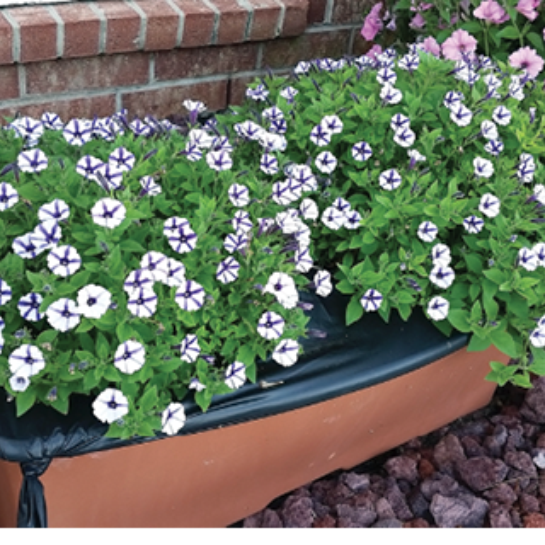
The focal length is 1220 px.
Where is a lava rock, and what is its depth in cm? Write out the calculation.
Position in the image: (458, 510)
Edges: (430, 508), (486, 513)
Size in the image = sqrt((486 - 430)**2 + (513 - 508)**2) = 56 px
True size ~ 7.0 cm
Distance from the camera = focal length * true size / size in the image = 1220 * 7.0 / 56 = 152.5 cm
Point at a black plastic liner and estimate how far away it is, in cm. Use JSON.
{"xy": [251, 402], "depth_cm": 131.2}
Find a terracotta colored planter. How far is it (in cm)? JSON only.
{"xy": [242, 455], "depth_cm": 136.6}
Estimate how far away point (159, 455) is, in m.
1.296
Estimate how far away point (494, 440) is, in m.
1.619
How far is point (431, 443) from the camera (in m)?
1.630
